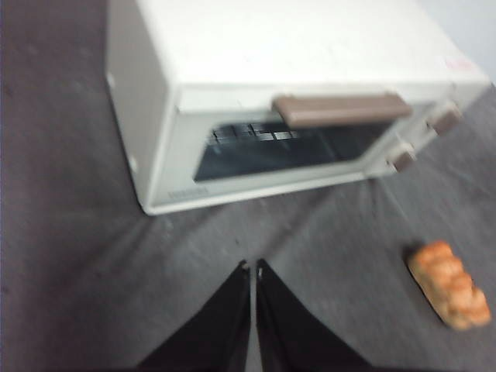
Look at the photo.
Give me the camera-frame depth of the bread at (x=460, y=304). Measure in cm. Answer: 40
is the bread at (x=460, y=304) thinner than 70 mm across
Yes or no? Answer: Yes.
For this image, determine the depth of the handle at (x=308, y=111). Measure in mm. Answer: 264
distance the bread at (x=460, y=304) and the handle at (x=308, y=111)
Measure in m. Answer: 0.30
